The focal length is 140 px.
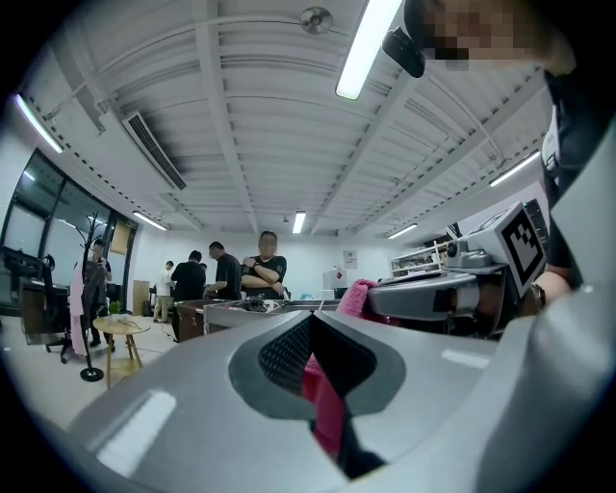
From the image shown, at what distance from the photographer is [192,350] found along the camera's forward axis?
0.047 m

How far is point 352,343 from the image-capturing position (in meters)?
0.067

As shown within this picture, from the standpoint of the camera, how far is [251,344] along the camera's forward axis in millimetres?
60

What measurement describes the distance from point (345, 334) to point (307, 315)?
0.032m

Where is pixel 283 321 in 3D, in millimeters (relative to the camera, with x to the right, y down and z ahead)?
(-17, 52, 86)

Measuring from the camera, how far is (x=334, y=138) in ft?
6.372

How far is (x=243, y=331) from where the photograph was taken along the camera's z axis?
6.9 centimetres

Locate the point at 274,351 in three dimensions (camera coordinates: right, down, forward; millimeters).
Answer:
(-19, 60, 66)

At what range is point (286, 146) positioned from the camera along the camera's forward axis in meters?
2.011

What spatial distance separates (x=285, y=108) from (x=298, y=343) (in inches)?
89.40

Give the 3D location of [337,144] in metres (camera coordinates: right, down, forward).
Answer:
(0.443, -1.520, 2.048)

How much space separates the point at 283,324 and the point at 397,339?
65 mm

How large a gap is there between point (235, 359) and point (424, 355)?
0.081 metres

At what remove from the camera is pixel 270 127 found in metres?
1.694

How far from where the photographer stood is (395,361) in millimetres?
45

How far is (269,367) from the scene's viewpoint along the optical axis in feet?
0.197
